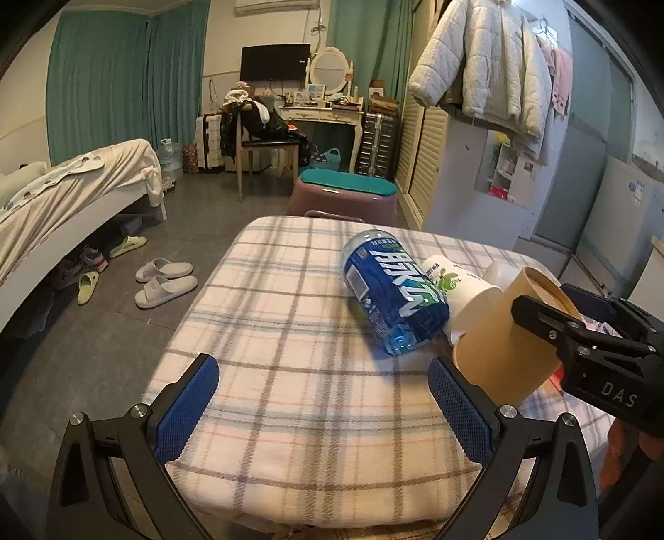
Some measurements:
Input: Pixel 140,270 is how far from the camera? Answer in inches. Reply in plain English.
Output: From where the picture was taken, pixel 140,270 is about 39.8 inches away.
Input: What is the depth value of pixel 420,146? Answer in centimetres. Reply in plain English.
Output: Looking through the camera, pixel 420,146 is about 161.3 centimetres away.
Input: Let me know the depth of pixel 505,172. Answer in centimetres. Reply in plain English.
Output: Measured from the camera, pixel 505,172 is 109.4 centimetres away.
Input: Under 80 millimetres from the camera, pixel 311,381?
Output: No
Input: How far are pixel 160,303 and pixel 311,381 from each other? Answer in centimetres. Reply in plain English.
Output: Going straight from pixel 160,303 to pixel 311,381 covers 96.8 centimetres.
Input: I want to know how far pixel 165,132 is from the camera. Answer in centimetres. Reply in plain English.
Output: Measured from the camera, pixel 165,132 is 244.5 centimetres away.
